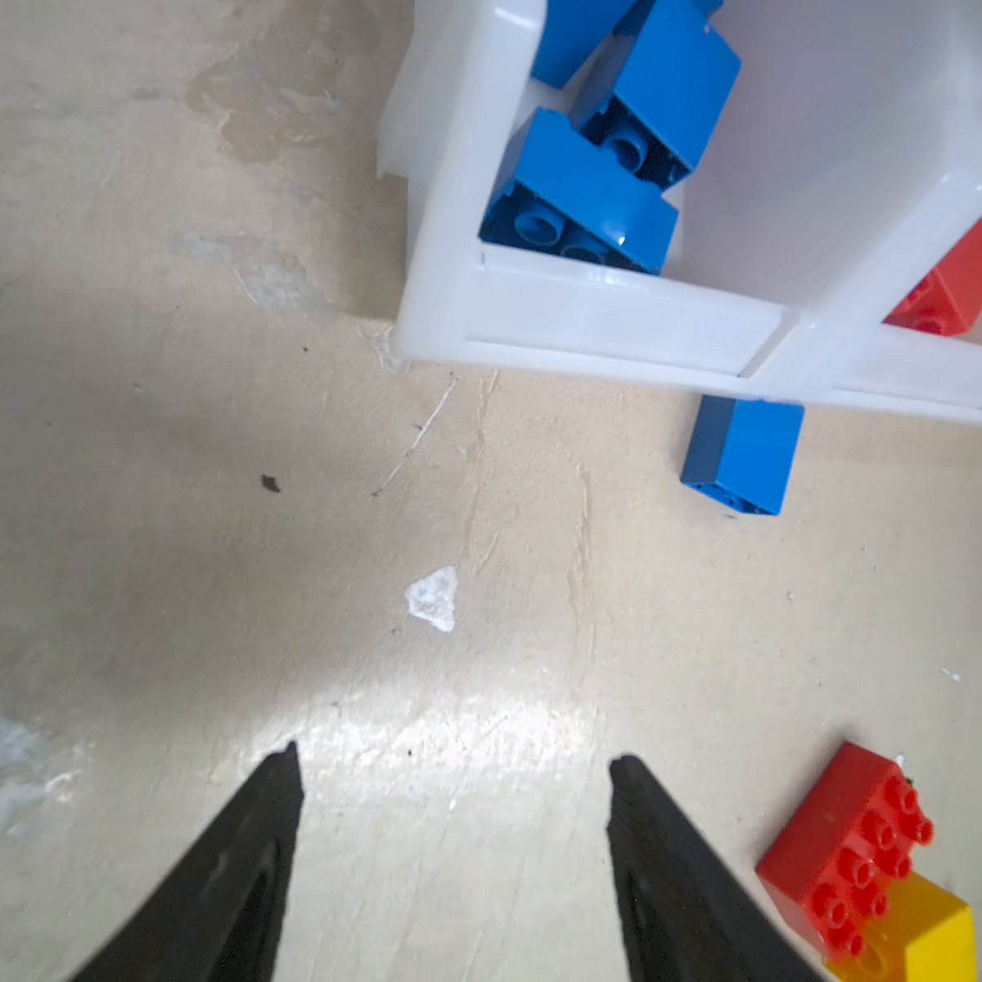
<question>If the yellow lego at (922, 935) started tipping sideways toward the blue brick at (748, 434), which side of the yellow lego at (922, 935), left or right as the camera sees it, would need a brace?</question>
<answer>left</answer>
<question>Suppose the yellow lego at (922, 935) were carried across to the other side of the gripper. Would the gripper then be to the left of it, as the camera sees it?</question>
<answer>no</answer>
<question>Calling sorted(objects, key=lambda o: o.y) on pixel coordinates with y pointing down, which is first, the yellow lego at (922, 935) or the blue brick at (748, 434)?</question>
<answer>the blue brick</answer>
